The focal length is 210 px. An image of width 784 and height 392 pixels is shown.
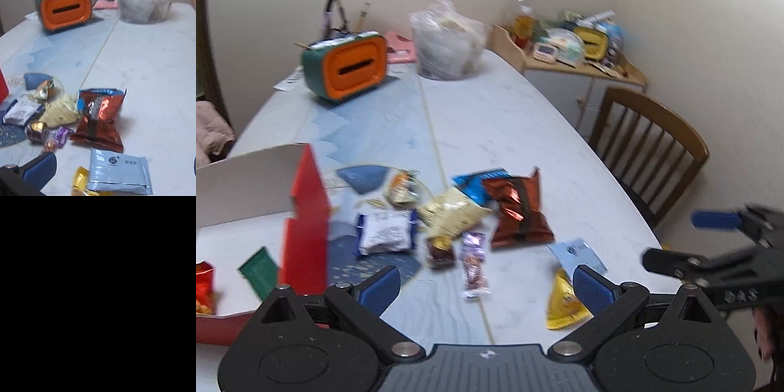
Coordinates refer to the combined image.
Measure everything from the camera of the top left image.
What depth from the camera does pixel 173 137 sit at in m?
0.33

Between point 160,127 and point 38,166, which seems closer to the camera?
point 38,166

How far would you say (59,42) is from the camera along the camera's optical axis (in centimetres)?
66.6

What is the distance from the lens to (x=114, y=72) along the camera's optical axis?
0.50 meters

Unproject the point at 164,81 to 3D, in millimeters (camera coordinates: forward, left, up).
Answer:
(448, -142, 36)

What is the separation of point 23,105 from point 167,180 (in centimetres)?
30.1

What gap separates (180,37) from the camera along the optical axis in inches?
24.27

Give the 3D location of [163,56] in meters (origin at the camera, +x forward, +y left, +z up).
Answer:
(0.534, -0.169, 0.110)

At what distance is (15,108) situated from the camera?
41.2 cm

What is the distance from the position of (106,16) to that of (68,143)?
0.63 m

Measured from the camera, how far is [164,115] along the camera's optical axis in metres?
0.37

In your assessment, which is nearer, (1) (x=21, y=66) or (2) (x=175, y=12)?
(1) (x=21, y=66)

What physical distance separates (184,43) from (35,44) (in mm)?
472

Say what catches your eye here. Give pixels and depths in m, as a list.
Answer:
- red-brown foil bag [99, 120]: 0.313 m
- yellow packet [83, 192]: 0.239 m
- light blue packet [119, 171]: 0.266 m

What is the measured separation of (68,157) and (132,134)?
0.366 ft

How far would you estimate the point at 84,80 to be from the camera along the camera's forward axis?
0.48 meters

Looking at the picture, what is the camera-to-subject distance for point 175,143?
320 millimetres

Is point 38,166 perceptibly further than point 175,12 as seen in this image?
No
